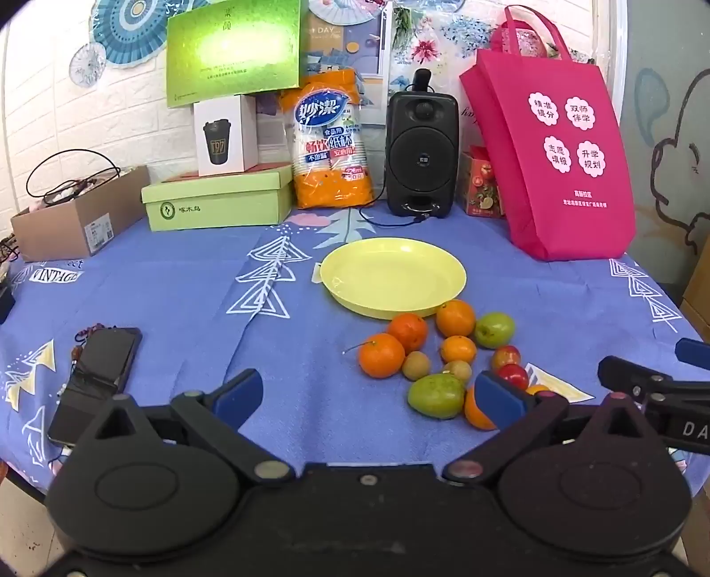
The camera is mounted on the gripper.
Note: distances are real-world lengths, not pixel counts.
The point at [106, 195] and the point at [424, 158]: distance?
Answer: 619 millimeters
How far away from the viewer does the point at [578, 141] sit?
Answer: 480 millimeters
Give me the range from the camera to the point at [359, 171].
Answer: 585 millimeters
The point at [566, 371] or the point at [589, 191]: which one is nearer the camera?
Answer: the point at [566, 371]
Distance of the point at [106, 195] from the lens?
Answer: 484 millimeters
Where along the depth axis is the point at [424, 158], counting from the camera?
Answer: 526 millimeters
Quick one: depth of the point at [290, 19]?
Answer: 409 millimeters
